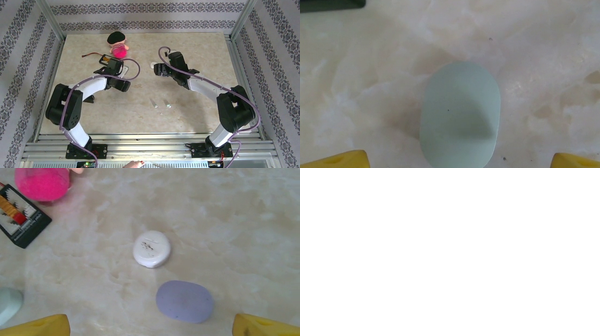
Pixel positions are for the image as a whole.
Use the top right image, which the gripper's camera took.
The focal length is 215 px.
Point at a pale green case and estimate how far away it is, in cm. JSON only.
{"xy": [460, 118], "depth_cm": 10.8}
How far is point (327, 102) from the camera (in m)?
0.143
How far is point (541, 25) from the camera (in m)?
0.129
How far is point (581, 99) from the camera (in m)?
0.125
